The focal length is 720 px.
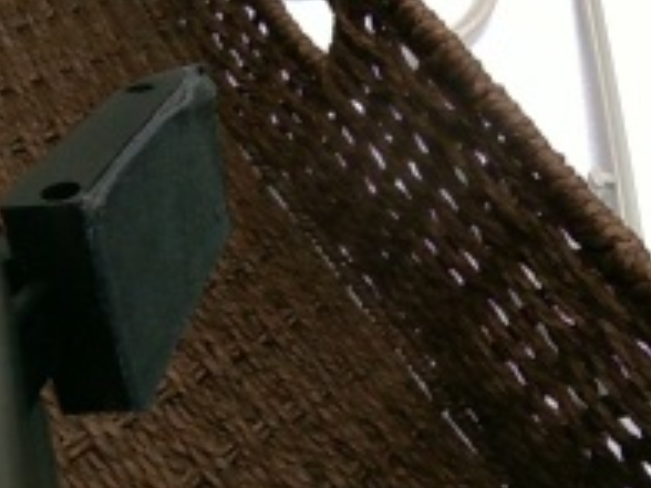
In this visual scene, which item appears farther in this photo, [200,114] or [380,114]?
[380,114]

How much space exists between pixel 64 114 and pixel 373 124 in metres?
0.131

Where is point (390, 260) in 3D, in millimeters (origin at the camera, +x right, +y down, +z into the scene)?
(21, 5, 226)

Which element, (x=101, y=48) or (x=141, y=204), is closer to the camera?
(x=141, y=204)

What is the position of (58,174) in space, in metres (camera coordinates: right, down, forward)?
(-0.029, -0.008, 0.084)

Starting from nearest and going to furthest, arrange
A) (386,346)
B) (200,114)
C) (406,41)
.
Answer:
(200,114)
(406,41)
(386,346)

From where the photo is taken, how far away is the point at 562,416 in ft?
0.597

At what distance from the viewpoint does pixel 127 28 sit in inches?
11.58

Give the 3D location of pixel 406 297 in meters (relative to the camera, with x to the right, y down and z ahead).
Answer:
(0.026, 0.016, 0.227)

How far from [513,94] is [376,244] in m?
0.127

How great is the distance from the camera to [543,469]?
20.4cm

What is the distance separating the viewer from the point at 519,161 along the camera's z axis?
15.2 cm

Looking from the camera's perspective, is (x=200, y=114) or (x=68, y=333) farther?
(x=200, y=114)

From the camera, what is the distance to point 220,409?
232 millimetres

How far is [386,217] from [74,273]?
140 mm

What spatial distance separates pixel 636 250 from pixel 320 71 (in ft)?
0.362

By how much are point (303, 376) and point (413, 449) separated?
0.042 meters

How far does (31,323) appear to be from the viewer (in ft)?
0.261

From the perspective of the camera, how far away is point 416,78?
0.170 metres

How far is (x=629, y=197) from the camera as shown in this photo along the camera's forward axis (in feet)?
0.967

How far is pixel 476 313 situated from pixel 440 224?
0.090 feet

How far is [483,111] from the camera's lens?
154mm

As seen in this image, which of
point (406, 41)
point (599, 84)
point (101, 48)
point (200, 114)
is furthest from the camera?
point (599, 84)
